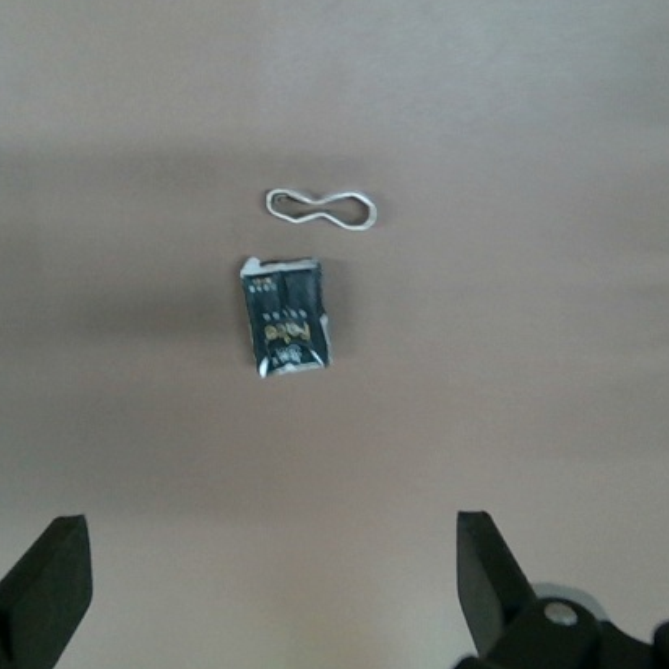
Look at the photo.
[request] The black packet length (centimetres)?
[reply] 8
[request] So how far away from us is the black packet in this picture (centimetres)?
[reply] 41
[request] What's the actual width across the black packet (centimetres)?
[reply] 5
